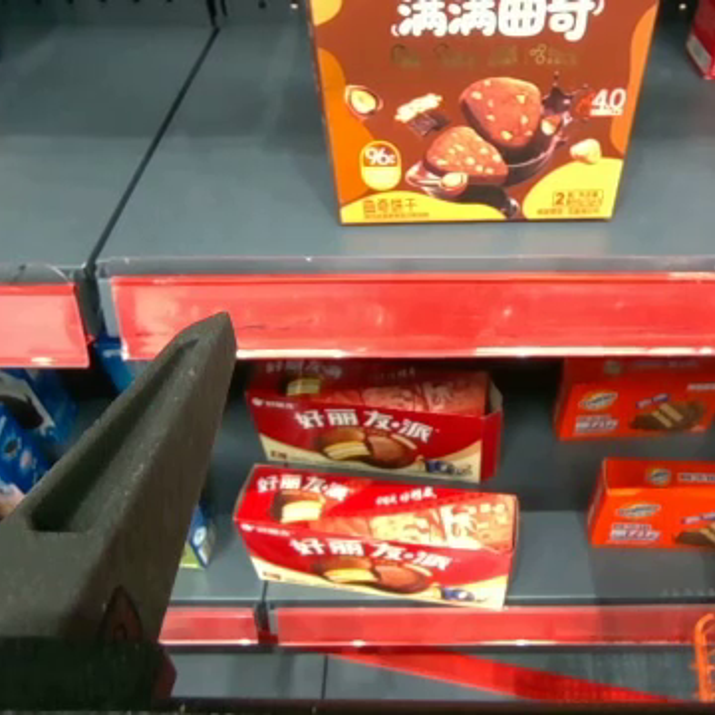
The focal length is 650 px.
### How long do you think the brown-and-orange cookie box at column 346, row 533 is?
Looks like 220 millimetres.

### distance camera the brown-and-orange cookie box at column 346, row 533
Depth: 502 millimetres.

